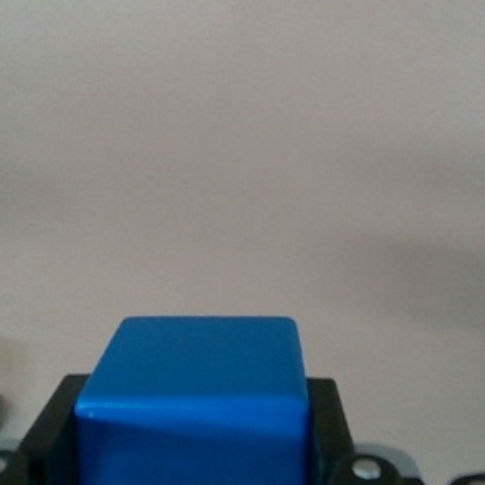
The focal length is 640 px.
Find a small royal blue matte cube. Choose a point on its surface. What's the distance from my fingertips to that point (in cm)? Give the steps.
Where the fingertips would meet: pixel (203, 412), depth ~ 16.4 cm
Small royal blue matte cube: pixel (191, 441), depth ~ 12.9 cm
Forward = object depth - fingertip depth = 12.9 - 16.4 = -3.5 cm
Right of the fingertips ~ 0.0 cm
Down from the fingertips ~ -0.7 cm
Straight-line distance = sqrt(forward**2 + right**2 + down**2) = sqrt((-3.5)**2 + 0.0**2 + (-0.7)**2) = 3.6 cm
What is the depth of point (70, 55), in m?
0.460
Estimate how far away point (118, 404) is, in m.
0.130
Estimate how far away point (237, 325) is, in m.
0.167
